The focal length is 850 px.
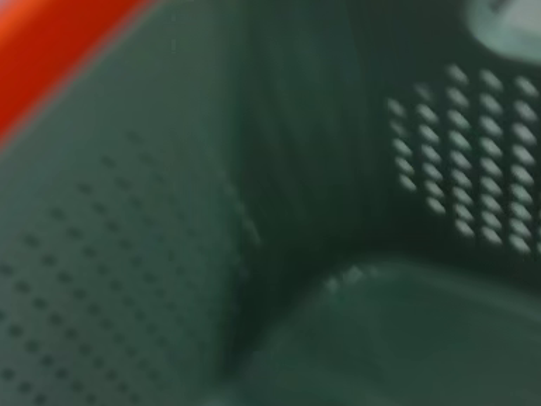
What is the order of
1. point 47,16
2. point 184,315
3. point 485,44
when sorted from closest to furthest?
point 47,16, point 485,44, point 184,315

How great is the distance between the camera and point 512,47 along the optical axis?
0.774 ft

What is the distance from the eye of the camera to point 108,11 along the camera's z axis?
215 millimetres

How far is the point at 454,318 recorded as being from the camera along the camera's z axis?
332 mm

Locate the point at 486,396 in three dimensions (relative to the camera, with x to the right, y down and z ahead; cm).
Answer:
(7.9, 7.1, 31.3)

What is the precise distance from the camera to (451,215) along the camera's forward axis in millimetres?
308

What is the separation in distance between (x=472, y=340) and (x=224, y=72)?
0.481ft

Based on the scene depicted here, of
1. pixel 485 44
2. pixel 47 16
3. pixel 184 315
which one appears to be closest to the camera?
pixel 47 16

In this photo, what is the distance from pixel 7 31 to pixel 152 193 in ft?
0.240

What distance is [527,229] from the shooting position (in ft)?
0.961

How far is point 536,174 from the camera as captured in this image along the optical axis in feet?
0.880

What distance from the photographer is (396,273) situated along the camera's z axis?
347 millimetres

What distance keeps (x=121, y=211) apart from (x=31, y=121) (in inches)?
1.84

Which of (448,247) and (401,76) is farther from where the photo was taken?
(448,247)

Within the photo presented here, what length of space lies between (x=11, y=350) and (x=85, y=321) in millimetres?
26

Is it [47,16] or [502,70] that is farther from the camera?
[502,70]

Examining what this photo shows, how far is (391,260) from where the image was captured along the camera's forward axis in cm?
34.6

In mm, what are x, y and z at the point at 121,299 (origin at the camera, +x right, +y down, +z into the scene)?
(-47, 30, 265)

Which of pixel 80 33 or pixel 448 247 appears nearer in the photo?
pixel 80 33

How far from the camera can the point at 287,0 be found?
0.245 m

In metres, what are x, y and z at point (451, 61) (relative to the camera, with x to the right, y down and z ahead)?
(0.051, -0.040, 0.248)

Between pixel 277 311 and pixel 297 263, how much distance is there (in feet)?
0.076

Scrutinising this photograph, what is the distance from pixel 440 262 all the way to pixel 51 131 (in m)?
0.176
